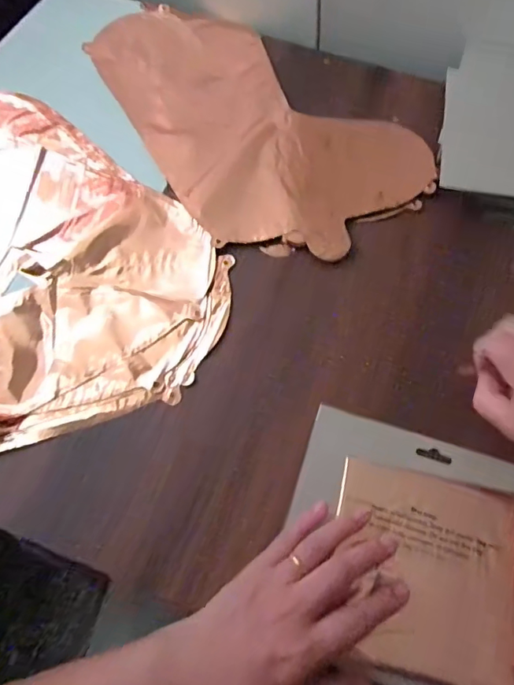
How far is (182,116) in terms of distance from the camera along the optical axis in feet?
1.724

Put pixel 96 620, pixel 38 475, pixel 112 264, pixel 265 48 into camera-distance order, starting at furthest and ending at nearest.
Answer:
pixel 265 48 > pixel 112 264 > pixel 38 475 > pixel 96 620

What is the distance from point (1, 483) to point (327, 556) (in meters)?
0.251

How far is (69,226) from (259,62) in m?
0.290

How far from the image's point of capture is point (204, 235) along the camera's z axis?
45.6 centimetres

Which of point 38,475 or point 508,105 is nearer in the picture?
point 38,475

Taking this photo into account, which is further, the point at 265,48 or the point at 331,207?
the point at 265,48

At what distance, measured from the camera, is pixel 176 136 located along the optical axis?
51.5 centimetres

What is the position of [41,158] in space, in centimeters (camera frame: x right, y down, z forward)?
(-21.6, -18.8, 50.6)

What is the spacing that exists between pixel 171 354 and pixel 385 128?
0.328m

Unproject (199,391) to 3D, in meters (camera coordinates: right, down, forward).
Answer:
(-0.045, 0.039, 0.411)

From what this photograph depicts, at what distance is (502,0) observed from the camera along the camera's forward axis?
449 millimetres

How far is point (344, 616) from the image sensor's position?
30.9 cm

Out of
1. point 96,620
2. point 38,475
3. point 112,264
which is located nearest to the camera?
point 96,620

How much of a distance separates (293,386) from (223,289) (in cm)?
10.9

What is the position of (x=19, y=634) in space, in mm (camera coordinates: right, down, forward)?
(-154, 191, 359)

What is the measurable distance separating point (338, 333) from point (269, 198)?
158mm

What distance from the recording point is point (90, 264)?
45.4 cm

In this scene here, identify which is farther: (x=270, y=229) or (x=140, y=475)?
(x=270, y=229)

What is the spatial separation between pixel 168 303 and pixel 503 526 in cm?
32.2

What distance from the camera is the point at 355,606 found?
31.5cm

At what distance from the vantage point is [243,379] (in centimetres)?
41.2

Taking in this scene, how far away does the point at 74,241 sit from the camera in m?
0.464
